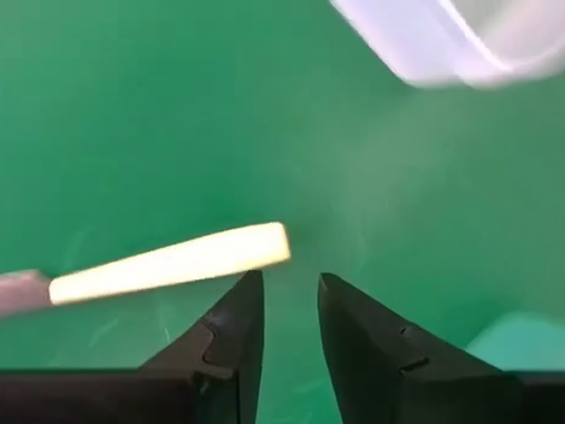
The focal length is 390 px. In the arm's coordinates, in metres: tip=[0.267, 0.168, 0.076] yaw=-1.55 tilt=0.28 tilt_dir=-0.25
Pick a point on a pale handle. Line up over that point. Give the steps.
Pale handle: pixel (230, 252)
Going straight down, the gripper lands at: (267, 250)
Error right in the image ≈ -0.017 m
Error up in the image ≈ -0.001 m
Image right, in the arm's axes = (cos(yaw), sin(yaw)) = (cos(-1.55), sin(-1.55)) = (0.021, -1.000)
Image up, in the arm's axes = (-sin(yaw), cos(yaw)) = (1.000, 0.021)
Move = error right × image right + error up × image up = -0.017 × (0.021, -1.000) + (-0.001) × (1.000, 0.021) = (-0.001, 0.017) m
Goal = tip + move = (0.267, 0.168) + (-0.001, 0.017) = (0.266, 0.185) m
Distance to move = √((-0.001)² + 0.017²) = 0.017 m
Lined up before the move (within 0.02 m)? 0.017 < 0.02, so yes
